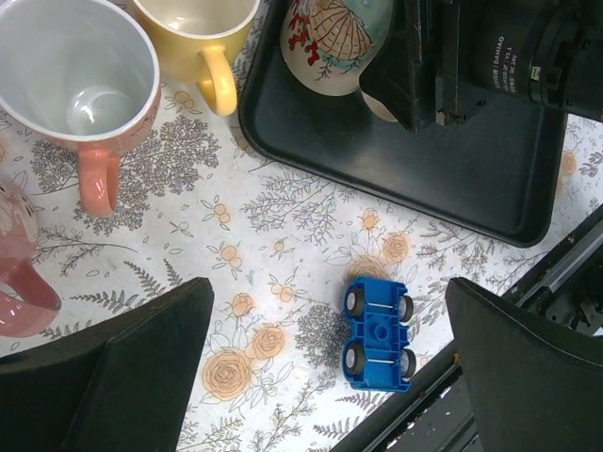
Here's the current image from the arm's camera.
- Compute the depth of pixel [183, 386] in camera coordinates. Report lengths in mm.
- About 123 mm.
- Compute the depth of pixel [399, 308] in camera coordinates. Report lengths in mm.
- About 359 mm.
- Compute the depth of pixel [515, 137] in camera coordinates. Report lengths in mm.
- About 439 mm.
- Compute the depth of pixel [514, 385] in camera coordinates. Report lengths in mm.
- About 90 mm.
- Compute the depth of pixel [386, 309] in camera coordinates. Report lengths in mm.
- About 359 mm.
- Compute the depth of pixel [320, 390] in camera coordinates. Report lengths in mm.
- About 357 mm.
